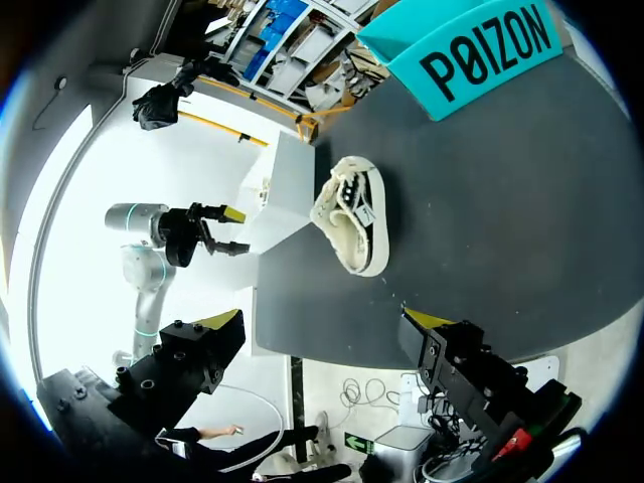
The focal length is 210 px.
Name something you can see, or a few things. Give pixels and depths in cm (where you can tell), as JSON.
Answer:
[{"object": "shoebox", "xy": [473, 46]}, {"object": "shoe", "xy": [354, 216], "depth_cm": 33.7}]

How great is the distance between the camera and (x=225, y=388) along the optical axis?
1.18 m

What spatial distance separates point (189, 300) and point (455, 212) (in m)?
1.56

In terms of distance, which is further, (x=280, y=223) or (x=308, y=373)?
(x=308, y=373)

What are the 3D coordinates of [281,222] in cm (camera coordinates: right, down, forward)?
(-11.9, -4.5, 59.2)

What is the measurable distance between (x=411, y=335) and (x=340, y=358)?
34.5 centimetres

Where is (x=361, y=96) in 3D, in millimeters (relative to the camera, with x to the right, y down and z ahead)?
(344, -1279, 1572)

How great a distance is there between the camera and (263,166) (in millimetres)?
756

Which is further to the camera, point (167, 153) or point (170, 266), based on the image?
point (167, 153)

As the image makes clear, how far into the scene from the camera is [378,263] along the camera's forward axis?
0.34m

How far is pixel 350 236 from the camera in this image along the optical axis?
0.39 meters

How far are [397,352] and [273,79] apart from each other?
2445 millimetres

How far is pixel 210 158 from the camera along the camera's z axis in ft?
5.32

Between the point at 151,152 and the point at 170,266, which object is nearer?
the point at 170,266

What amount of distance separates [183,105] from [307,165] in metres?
2.03

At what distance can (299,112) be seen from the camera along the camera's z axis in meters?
2.29

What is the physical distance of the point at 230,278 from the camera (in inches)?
58.38

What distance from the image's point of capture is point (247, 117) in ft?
6.28
